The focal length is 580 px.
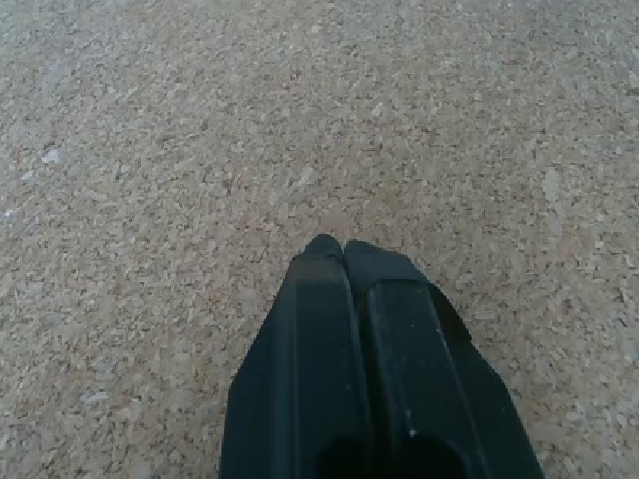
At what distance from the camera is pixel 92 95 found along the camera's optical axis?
14.2cm

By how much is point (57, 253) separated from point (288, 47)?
0.077 metres

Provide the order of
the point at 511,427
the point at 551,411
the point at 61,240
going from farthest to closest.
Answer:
the point at 61,240, the point at 551,411, the point at 511,427

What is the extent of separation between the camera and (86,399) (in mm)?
96

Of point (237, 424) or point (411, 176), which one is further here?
point (411, 176)

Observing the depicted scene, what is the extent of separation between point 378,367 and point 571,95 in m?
0.094

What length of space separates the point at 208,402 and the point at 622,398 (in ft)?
0.215

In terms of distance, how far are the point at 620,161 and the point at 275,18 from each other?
94 millimetres

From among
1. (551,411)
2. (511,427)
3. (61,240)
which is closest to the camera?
(511,427)

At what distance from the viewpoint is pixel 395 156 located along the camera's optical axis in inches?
4.83

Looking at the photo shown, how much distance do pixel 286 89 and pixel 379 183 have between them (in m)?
0.037

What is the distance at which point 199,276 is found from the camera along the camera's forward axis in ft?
0.356

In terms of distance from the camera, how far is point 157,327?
10.3 centimetres

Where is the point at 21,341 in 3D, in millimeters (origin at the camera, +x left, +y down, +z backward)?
(55, 19, -103)

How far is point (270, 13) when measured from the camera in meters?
0.156

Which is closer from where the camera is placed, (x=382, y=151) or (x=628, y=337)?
(x=628, y=337)

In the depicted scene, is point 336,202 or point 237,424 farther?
point 336,202

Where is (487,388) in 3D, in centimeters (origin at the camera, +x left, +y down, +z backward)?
(-2.0, 1.8, -7.1)

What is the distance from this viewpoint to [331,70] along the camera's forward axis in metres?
0.140

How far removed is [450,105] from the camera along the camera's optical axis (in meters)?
0.131

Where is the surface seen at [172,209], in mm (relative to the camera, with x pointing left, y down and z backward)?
(31, -6, -118)

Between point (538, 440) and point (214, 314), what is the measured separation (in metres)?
0.057

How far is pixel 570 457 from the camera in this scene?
0.087m
